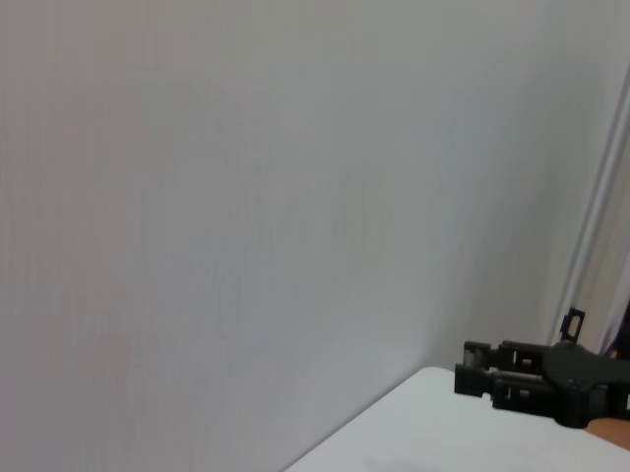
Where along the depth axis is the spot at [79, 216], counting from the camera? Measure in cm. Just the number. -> 28.5
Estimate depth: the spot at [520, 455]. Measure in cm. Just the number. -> 58.1
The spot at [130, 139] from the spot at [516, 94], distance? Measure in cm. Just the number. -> 49.1
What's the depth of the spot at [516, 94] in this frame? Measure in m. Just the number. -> 0.657
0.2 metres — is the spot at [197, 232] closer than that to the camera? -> No.
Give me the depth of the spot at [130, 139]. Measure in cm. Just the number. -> 29.5
